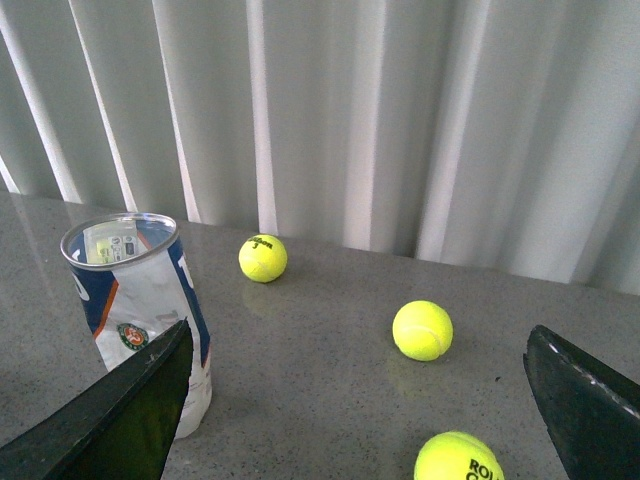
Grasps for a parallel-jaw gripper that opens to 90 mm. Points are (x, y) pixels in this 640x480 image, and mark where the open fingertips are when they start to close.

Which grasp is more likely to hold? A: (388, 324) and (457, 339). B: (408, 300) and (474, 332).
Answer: A

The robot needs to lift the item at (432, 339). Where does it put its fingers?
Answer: [[384, 329], [460, 337]]

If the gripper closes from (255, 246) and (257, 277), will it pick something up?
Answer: Yes

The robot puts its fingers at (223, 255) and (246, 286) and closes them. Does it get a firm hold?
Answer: No

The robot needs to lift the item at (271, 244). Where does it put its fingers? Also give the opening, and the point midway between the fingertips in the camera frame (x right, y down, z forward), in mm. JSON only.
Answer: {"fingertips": [[237, 256], [289, 261]], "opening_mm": 77, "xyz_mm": [-82, 20, 577]}

